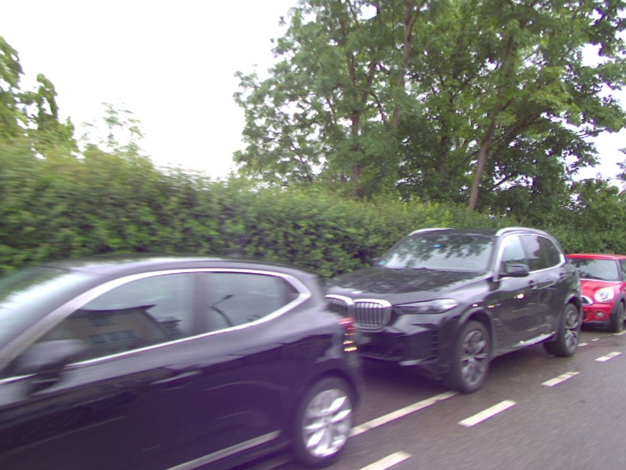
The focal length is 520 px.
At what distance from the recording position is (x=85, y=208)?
6.37 metres

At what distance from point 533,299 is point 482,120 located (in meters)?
11.0

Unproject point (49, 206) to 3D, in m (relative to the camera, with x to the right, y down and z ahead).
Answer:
(-3.25, -0.35, 6.02)

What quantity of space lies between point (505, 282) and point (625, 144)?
27296mm

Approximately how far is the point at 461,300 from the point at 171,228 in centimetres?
406

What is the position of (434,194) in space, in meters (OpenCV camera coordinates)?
(3.73, -1.21, 17.06)

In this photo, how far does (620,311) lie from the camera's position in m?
10.4

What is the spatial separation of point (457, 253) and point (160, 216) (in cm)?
437

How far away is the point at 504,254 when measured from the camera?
6612 mm

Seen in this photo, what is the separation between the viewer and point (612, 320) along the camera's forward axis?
10.4 metres

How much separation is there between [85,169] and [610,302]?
9419 millimetres

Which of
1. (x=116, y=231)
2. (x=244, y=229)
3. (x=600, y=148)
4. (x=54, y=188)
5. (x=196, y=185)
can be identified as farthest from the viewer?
(x=600, y=148)

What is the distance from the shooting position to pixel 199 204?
7.81 metres

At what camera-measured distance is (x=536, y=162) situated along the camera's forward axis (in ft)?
60.6

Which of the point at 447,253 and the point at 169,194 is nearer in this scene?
the point at 169,194

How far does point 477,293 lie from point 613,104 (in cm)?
1172

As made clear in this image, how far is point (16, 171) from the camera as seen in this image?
19.3ft

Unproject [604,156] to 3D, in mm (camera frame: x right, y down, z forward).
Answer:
(9466, -2468, 18701)

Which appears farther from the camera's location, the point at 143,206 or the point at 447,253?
the point at 447,253

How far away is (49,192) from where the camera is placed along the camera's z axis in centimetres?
601

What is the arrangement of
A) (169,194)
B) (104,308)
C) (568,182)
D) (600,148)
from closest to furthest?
1. (104,308)
2. (169,194)
3. (600,148)
4. (568,182)

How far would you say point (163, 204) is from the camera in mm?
7289

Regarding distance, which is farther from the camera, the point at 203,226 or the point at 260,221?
the point at 260,221
